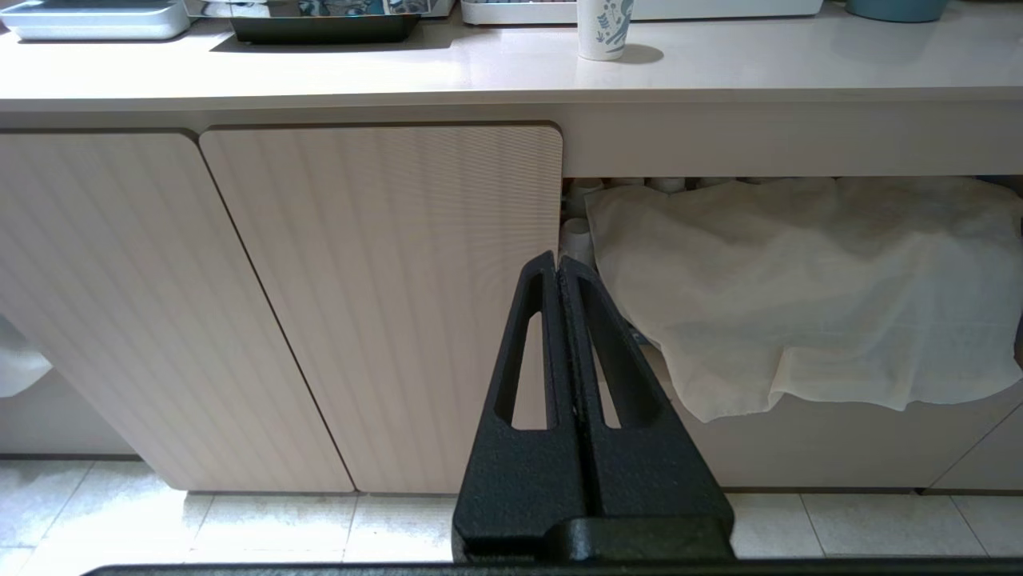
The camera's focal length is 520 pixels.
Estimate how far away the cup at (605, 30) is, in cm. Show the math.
True size ≈ 5.5 cm
Edge pixels: (578, 30), (627, 30)
Size in the image = 627 - 578 = 49 px
Depth = focal length × true size / size in the image = 520 × 5.5 / 49 = 58.4 cm
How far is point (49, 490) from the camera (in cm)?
118.9
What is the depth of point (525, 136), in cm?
56.1
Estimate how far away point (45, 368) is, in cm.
101.0
